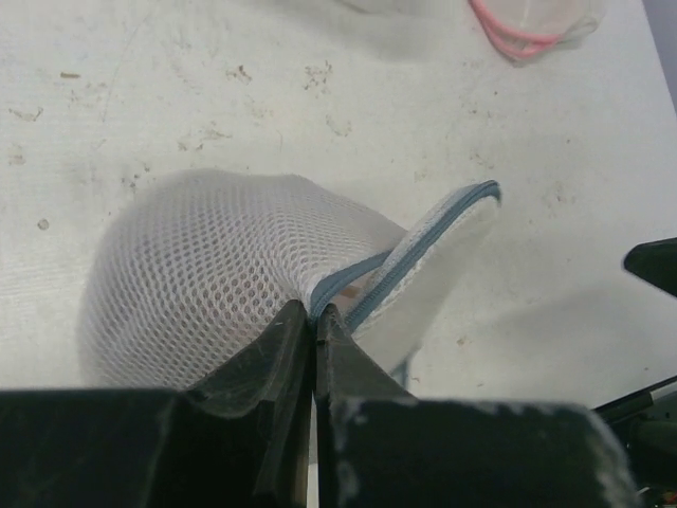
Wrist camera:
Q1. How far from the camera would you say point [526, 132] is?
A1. 49.4cm

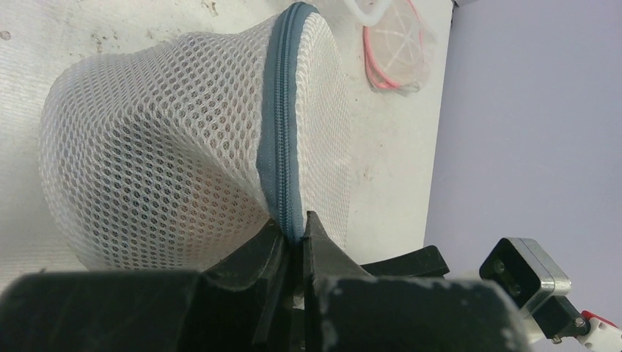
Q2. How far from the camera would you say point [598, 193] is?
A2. 56.9cm

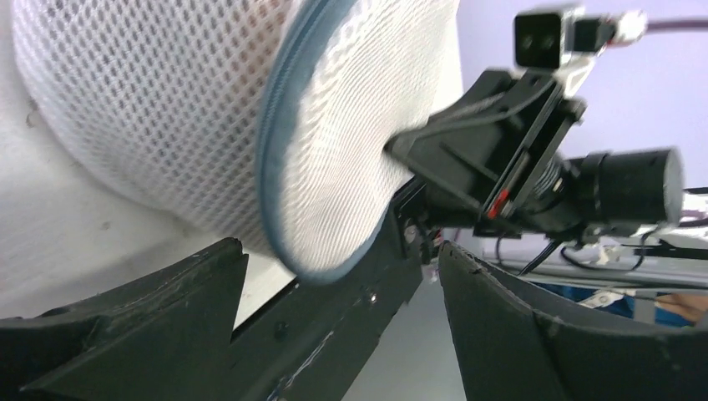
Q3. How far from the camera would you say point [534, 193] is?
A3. 26.9cm

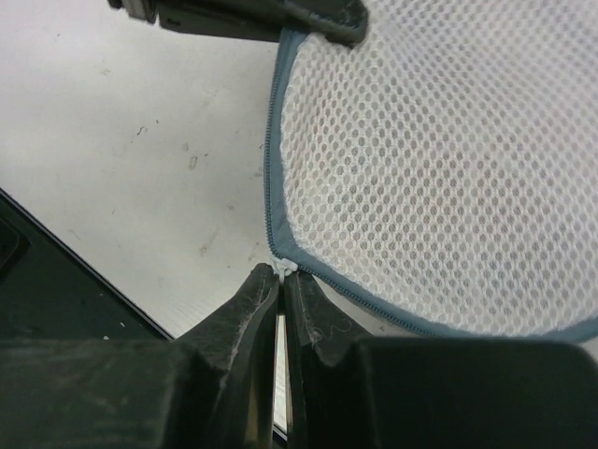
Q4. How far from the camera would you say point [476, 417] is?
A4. 3.0cm

